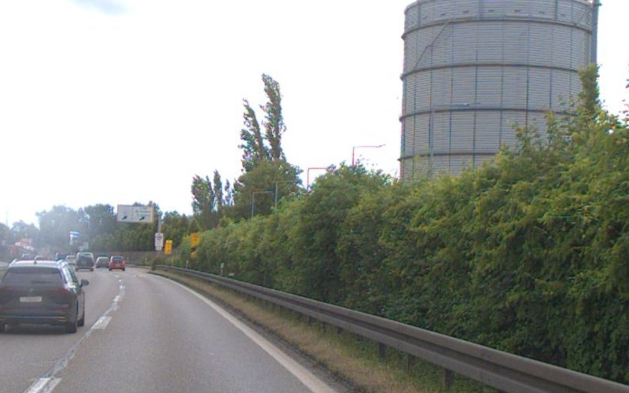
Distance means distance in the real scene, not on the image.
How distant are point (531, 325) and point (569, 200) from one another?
2615mm

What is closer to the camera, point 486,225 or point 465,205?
point 486,225

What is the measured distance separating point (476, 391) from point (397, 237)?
700 cm

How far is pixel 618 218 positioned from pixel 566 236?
2138mm

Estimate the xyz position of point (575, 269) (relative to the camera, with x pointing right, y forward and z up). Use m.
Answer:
(2.23, 11.08, -0.61)

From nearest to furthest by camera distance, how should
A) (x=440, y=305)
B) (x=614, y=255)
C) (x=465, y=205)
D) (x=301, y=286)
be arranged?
(x=614, y=255), (x=465, y=205), (x=440, y=305), (x=301, y=286)

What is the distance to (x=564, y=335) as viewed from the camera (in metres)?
11.5

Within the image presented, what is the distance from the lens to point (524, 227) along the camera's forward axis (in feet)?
39.1

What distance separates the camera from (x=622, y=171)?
9.92m

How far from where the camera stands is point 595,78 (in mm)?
29773

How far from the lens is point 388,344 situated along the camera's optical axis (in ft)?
52.4

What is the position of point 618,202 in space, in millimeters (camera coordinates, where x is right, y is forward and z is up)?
(2046, 8802, -43)

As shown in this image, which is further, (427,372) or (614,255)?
(427,372)

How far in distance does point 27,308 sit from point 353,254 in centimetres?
640

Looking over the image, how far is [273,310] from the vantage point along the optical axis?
3276 cm

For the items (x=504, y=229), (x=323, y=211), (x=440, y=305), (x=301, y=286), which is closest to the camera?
(x=504, y=229)

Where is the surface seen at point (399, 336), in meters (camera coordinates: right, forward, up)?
(1.05, 15.82, -1.65)

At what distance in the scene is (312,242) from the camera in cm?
2747

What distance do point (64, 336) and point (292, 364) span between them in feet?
26.8

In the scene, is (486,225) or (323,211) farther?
(323,211)

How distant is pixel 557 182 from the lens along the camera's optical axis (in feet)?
37.8

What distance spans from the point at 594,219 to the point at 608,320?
156cm

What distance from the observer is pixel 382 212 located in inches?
833
